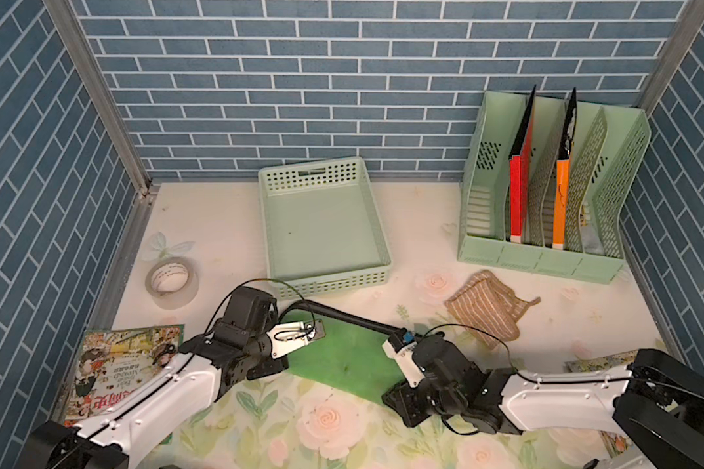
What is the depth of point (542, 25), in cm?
95.3
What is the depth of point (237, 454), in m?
0.822
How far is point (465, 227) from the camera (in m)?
1.161
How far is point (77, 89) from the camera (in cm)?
99.8
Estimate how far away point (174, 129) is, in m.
1.152
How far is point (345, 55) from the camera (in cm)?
99.7
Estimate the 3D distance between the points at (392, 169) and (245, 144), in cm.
37.4
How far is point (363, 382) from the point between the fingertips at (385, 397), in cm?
4.7
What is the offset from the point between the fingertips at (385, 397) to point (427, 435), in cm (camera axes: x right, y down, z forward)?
7.1, 5.5, -3.5
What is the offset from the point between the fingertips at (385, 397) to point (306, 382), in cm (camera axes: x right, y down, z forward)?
-14.4, -2.0, 2.1
